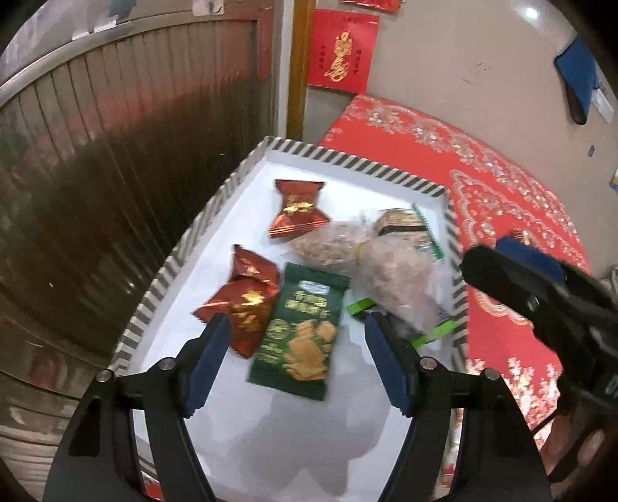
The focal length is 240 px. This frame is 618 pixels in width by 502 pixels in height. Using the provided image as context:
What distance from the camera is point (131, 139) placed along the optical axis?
0.231 metres

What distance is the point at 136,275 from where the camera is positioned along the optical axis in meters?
0.328

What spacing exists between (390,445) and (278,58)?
0.733 metres

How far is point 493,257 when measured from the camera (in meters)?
0.069

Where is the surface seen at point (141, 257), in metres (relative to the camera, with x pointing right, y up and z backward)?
(-0.255, -0.006, -0.332)

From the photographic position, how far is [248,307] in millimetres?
144

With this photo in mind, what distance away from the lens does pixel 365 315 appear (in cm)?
17.2

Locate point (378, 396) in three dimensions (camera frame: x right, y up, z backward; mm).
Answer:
(58, -101, -140)

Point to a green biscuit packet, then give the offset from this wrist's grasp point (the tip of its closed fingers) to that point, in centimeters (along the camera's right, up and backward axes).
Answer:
(302,331), offset (0.3, -1.8, -2.5)

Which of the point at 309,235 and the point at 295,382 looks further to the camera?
the point at 309,235

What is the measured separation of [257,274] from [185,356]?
0.280ft

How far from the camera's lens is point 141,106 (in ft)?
0.717

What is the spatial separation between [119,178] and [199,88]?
0.201 metres

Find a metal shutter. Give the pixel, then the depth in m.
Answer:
(116, 154), 0.218 m

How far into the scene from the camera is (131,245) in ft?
0.990

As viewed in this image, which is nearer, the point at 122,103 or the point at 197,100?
the point at 122,103

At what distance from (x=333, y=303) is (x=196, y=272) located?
113mm

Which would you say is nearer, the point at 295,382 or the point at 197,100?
the point at 295,382

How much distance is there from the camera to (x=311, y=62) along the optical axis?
0.523 m
